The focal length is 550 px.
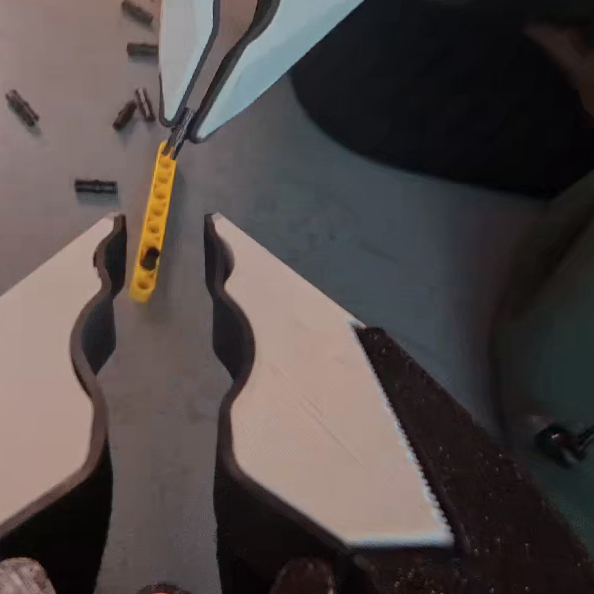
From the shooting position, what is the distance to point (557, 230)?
299 mm

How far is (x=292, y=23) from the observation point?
0.159 meters

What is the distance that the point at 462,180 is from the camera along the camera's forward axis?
303mm

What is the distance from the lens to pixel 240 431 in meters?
0.078

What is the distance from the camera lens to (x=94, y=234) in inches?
4.51

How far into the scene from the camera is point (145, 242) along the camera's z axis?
0.191 m

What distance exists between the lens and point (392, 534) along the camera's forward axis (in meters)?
0.070

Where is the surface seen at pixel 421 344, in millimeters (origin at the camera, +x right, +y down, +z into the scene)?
(45, 18, 242)

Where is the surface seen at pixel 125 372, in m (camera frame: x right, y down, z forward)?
(-0.058, 0.025, 0.175)

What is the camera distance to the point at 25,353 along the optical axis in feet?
0.272

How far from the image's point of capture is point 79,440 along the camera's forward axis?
0.071 metres

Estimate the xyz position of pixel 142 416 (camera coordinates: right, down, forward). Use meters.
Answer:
(-0.051, 0.038, 0.172)
